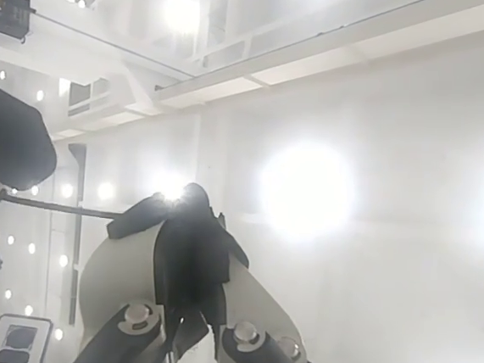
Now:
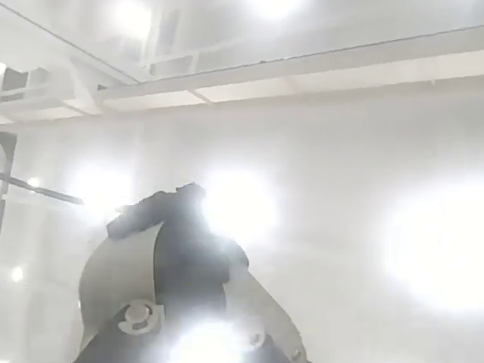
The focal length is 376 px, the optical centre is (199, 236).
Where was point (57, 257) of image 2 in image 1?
hidden
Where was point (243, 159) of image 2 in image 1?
[307, 139]
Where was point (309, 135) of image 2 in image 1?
[379, 104]
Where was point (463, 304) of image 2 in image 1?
out of view
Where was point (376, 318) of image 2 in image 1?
[475, 296]
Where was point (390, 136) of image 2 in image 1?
[476, 92]
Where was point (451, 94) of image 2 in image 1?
out of view
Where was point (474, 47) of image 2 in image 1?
out of view
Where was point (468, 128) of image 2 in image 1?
out of view
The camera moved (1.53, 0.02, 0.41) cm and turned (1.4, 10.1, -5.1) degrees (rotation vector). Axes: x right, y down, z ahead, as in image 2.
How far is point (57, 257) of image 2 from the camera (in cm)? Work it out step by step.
Same point in image 1: hidden, so can't triangulate
Estimated depth ≈ 431.5 cm
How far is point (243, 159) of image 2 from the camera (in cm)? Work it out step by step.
Same point in image 1: (307, 139)
Lens distortion: small
With the camera's turn undone = (307, 139) rotated by (-1.4, -10.1, 5.1) degrees = (245, 159)
Shift in x = 245 - 243 = 2 px, too small to triangulate
Estimated depth ≈ 283.1 cm
